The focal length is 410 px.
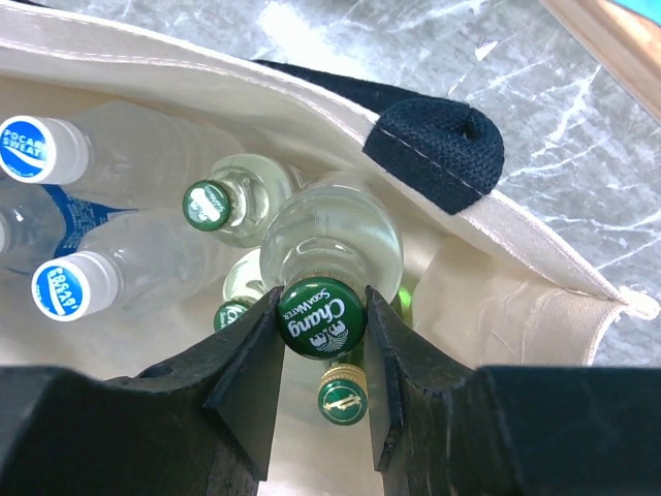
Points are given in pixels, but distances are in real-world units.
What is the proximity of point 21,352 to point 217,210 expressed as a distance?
5.23 inches

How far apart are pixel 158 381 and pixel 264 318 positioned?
0.255 feet

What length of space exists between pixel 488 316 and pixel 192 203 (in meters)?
0.16

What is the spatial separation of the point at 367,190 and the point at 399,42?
0.23 metres

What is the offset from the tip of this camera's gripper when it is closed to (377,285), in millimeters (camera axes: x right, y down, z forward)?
(22, -1, 24)

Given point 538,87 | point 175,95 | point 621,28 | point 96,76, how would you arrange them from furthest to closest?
point 538,87 → point 621,28 → point 175,95 → point 96,76

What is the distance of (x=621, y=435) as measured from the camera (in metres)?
0.03

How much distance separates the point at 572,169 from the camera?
34.5 centimetres

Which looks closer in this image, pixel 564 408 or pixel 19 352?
pixel 564 408

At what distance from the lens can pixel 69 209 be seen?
23.6 cm

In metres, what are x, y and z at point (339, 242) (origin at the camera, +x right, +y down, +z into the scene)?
(0.000, -0.001, 0.162)

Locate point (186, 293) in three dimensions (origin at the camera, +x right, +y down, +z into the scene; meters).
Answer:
(-0.100, 0.032, 0.265)

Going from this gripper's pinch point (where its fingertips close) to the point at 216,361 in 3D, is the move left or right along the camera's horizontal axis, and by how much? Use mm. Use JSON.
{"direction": "left", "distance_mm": 18}

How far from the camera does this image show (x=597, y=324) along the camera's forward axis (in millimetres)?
115

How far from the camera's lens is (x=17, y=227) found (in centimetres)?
21.7

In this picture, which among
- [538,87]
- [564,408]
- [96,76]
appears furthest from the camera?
[538,87]

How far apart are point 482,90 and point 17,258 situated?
1.162 feet

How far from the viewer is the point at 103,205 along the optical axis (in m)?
0.25

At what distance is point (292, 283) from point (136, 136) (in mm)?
165

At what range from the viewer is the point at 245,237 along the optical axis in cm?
25.8

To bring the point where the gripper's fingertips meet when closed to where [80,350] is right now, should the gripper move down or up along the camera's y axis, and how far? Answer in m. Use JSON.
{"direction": "down", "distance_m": 0.047}

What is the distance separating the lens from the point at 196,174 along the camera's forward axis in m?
0.27

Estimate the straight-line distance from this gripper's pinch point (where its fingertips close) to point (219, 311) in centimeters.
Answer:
9.6

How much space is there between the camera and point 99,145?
0.21 metres

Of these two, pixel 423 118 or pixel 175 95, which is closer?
pixel 423 118

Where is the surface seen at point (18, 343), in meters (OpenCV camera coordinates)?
(-0.175, 0.054, 0.220)

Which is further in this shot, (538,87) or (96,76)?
(538,87)
